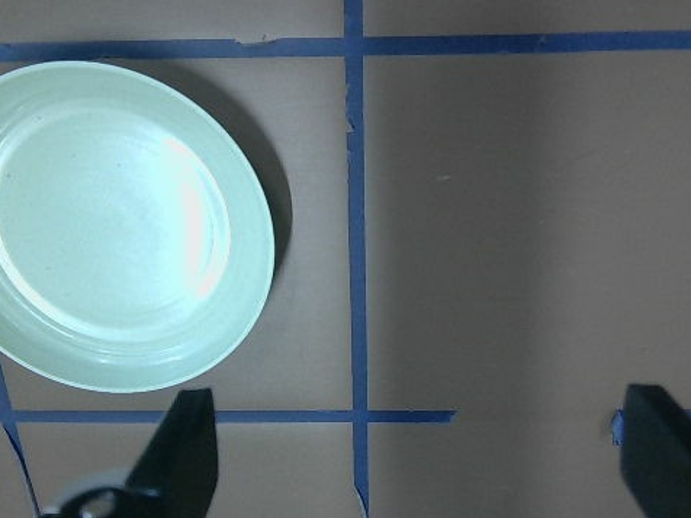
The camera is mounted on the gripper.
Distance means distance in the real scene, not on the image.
Prompt: Kindly provide the distance between the spot at (93,359) and the spot at (427,508).
Response: 246 millimetres

Prompt: Tell me how far into the scene the spot at (427,508) sits, measured from the camera.
Response: 477 millimetres

Prompt: Please report the distance between the lens and the spot at (86,111).
Response: 371 millimetres

Prompt: Tell me the distance from the viewpoint to the spot at (424,317).
Response: 418 millimetres

